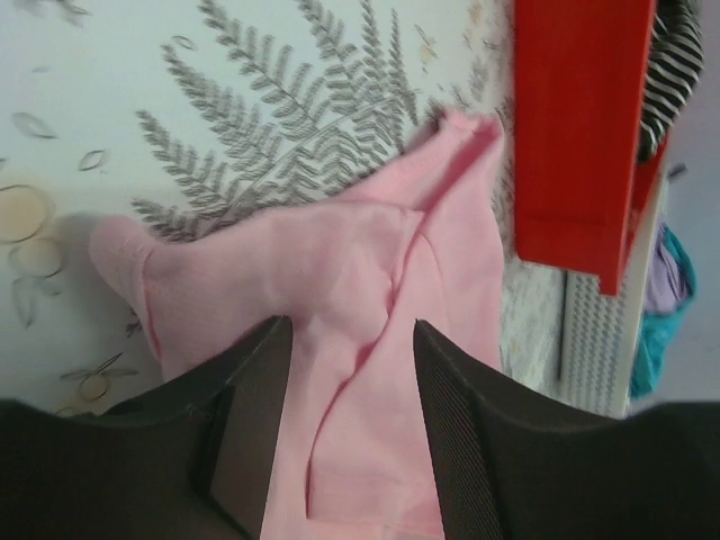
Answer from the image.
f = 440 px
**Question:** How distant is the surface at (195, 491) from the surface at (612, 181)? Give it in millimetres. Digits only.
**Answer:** 304

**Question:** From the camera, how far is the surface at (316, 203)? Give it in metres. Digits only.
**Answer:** 0.159

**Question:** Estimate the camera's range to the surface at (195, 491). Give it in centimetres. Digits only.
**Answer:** 6.5

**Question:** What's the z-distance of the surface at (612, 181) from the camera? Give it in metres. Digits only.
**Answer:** 0.282

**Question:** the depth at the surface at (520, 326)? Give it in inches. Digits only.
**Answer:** 16.4

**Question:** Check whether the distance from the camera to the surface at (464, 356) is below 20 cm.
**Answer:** Yes

